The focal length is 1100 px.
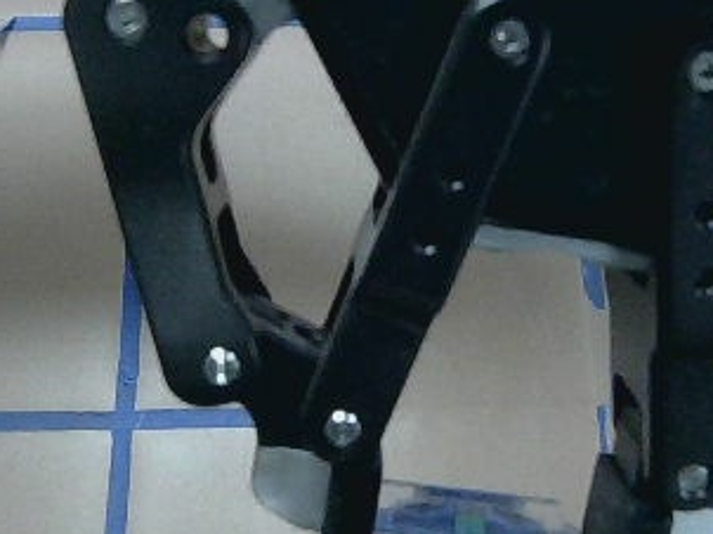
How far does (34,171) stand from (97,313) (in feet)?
0.309

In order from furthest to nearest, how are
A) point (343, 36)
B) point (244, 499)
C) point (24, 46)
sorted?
point (24, 46), point (244, 499), point (343, 36)

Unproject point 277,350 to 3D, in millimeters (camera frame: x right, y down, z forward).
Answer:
(-12, 13, 169)

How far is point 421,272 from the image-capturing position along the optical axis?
0.159 meters

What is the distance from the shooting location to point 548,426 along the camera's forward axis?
0.534 meters

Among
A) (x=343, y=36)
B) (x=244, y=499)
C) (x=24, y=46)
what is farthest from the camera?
(x=24, y=46)

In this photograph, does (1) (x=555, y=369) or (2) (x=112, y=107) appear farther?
(1) (x=555, y=369)

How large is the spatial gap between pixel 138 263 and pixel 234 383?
24mm

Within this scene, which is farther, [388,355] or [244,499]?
[244,499]

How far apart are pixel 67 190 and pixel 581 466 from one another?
12.10 inches

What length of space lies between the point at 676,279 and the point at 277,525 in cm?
38.7

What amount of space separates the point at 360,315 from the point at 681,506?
0.196 ft

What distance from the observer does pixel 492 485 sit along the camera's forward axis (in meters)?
0.523

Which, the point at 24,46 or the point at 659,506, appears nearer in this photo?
the point at 659,506

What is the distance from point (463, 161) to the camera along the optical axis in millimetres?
154

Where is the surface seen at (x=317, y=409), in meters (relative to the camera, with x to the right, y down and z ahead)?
(-0.006, 0.022, 0.167)

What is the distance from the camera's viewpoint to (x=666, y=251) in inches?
6.30

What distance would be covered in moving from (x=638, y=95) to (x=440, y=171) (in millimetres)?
30

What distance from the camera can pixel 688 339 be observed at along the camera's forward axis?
163 millimetres

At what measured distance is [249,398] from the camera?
6.69 inches

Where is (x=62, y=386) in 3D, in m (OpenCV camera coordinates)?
(-0.147, 0.060, 0.551)

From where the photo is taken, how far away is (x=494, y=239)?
0.541 ft

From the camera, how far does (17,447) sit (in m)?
0.537
